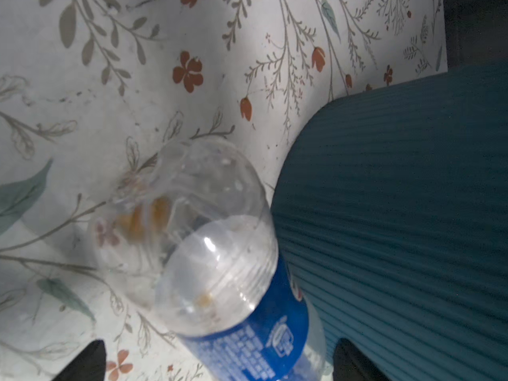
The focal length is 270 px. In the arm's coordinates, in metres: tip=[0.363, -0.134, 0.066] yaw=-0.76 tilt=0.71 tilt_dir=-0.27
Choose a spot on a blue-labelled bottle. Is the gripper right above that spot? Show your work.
Blue-labelled bottle: pixel (240, 326)
Going straight down, the gripper lands at: (214, 356)
Error right in the image ~ 0.005 m
Error up in the image ~ 0.012 m
Image right, in the arm's axes = (cos(yaw), sin(yaw)) = (cos(-0.76), sin(-0.76)) = (0.725, -0.689)
Image up, in the arm's axes = (-sin(yaw), cos(yaw)) = (0.689, 0.725)
Move = error right * image right + error up * image up = 0.005 * (0.725, -0.689) + 0.012 * (0.689, 0.725) = (0.012, 0.005) m
New position = tip + move = (0.363, -0.134) + (0.012, 0.005) = (0.375, -0.129) m
Distance to move = sqrt(0.012**2 + 0.005**2) = 0.013 m
Lined up (within 0.02 m)? 0.013 < 0.02, so yes
